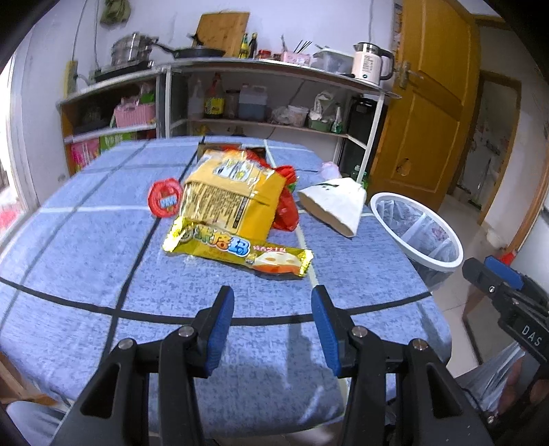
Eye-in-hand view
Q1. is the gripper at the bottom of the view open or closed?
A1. Open

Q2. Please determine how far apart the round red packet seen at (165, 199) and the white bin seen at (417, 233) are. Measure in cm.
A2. 53.6 cm.

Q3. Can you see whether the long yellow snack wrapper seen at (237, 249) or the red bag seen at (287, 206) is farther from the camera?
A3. The red bag.

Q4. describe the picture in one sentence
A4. Black gripper fingers reach over a table with a blue striped cloth holding snack packets and other items, with kitchen shelves, a wooden door and a white bin behind, and another gripper at the right edge.

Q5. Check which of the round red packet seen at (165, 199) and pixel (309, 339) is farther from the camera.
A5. The round red packet seen at (165, 199).

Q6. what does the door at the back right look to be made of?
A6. Wood

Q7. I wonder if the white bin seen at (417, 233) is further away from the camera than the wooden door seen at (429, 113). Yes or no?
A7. No.

